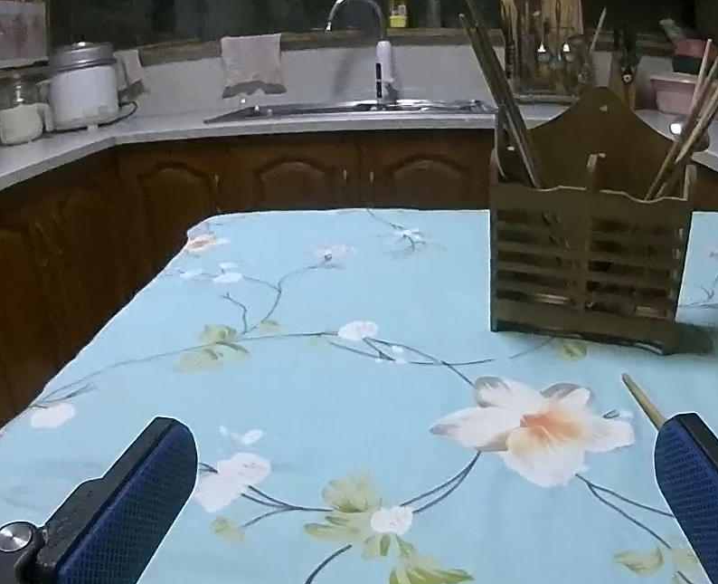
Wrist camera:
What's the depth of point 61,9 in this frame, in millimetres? 1953 millimetres
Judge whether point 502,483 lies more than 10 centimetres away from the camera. yes
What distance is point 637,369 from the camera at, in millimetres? 350 millimetres
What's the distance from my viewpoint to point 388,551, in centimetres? 23.2 centimetres
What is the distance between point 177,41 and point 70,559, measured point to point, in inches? 89.1 inches
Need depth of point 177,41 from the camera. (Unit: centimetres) 196.9 centimetres
